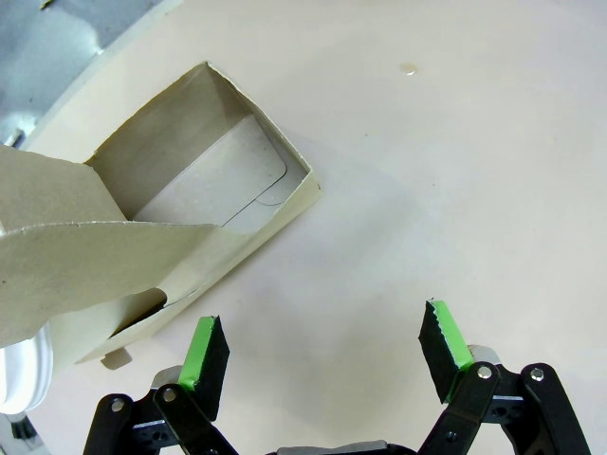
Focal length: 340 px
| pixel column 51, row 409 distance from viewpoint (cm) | 27.5 |
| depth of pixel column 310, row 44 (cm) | 25.3 |
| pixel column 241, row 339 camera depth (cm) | 24.8 |
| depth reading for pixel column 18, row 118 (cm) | 148.7 |
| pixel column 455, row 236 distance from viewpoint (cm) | 22.8 |
